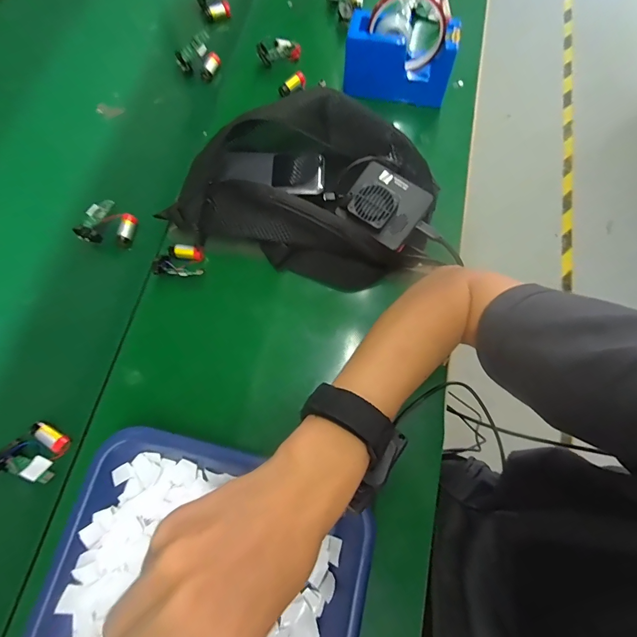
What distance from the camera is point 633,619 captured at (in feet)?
0.59

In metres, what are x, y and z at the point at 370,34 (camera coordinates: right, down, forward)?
(0.061, -0.331, 0.421)

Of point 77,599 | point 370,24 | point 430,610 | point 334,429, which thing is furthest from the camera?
point 370,24

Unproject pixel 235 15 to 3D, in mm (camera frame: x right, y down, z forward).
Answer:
(-150, -546, 649)

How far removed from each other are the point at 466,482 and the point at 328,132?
410 mm

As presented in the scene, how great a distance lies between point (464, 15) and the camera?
798mm

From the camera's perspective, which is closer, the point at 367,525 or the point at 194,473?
the point at 367,525

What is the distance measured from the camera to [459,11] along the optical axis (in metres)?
0.80

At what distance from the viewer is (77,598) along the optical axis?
0.969ft

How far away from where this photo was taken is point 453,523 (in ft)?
1.20

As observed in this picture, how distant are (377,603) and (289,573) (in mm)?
232

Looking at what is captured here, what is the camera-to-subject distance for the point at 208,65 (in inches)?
19.69

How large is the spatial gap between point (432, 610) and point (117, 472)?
326 millimetres

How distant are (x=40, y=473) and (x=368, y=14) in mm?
605

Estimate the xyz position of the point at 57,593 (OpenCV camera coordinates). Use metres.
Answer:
(-0.211, 0.222, 0.291)

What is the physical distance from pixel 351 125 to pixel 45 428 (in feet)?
1.43

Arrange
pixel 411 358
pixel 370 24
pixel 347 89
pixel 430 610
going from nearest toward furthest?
pixel 411 358 < pixel 430 610 < pixel 370 24 < pixel 347 89

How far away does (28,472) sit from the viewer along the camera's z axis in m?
0.34

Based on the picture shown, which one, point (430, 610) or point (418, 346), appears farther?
point (430, 610)

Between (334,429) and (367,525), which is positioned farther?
(367,525)

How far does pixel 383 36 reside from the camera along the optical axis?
1.389 ft

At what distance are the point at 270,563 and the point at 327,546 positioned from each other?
18.1 centimetres

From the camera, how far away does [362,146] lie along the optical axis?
0.39 metres
